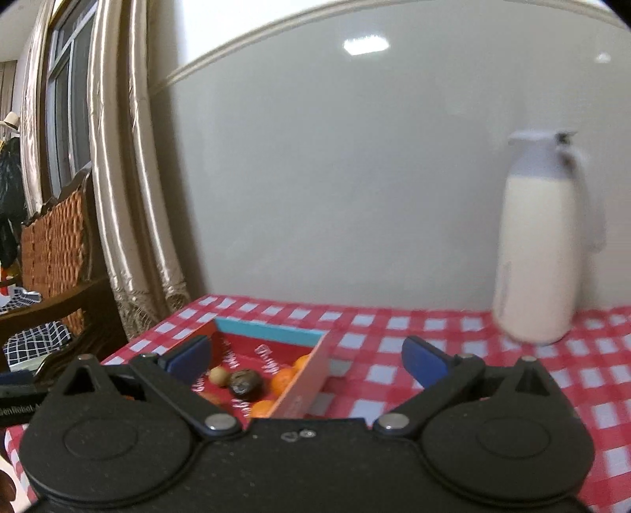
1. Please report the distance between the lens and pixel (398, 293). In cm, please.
50.0
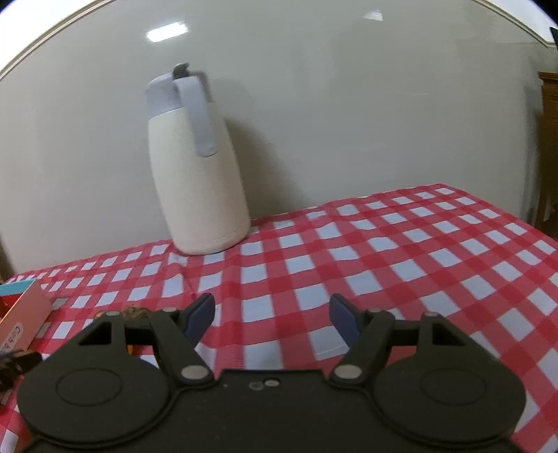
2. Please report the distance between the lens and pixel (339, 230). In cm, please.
36.2
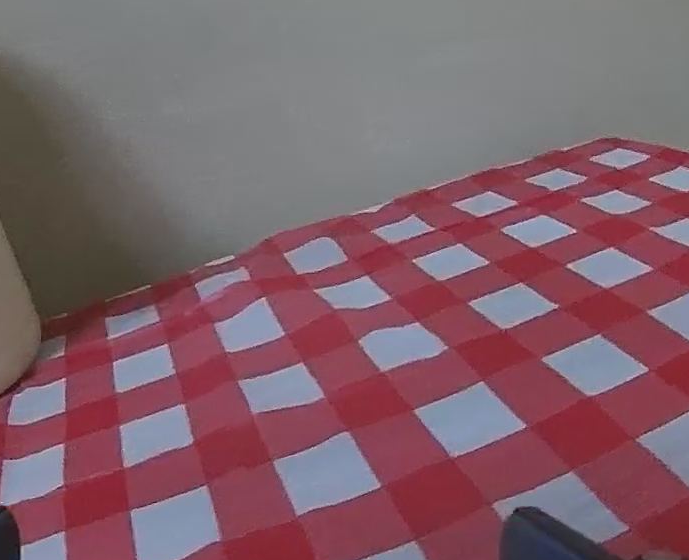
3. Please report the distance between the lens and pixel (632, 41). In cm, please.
55.0
